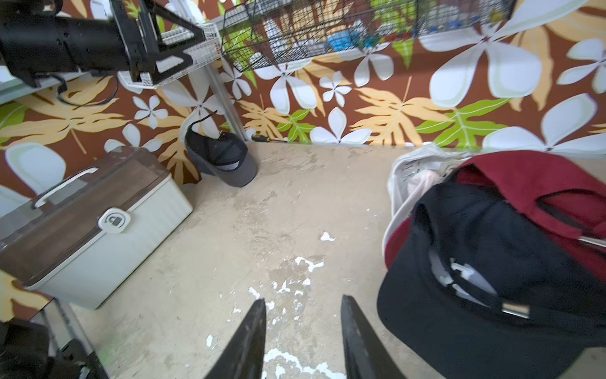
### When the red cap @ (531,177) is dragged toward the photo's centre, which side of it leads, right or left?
Left

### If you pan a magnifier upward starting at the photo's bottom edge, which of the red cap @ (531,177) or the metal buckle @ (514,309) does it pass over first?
The metal buckle

